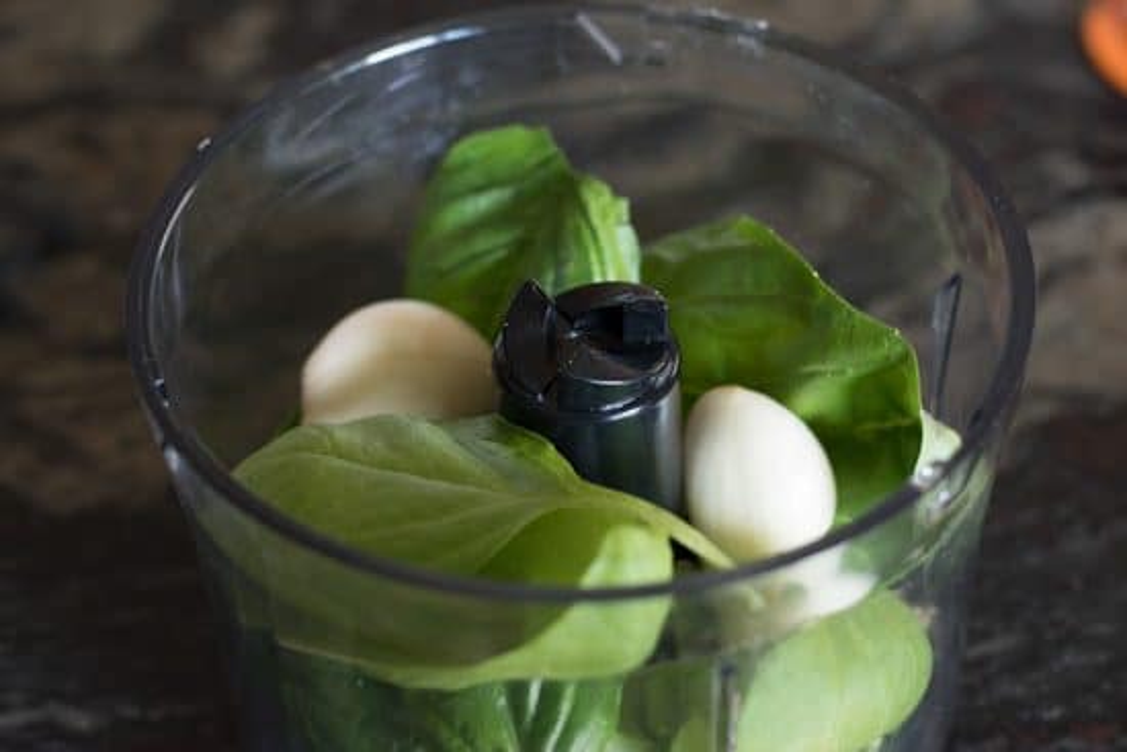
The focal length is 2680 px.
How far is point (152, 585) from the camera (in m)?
0.418
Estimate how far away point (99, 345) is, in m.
0.466
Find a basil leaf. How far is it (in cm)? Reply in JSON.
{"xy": [462, 535], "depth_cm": 31.0}
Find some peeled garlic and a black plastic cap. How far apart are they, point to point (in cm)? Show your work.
Peeled garlic: pixel (398, 365), depth ≈ 36.3 cm
Black plastic cap: pixel (597, 382), depth ≈ 33.1 cm
Difference across the image ≈ 2.7 cm
Depth difference = 36.3 - 33.1 = 3.2 cm
Straight-line distance = √(difference across the image² + depth difference²) = √(2.7² + 3.2²) = 4.2 cm
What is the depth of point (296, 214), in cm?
40.7
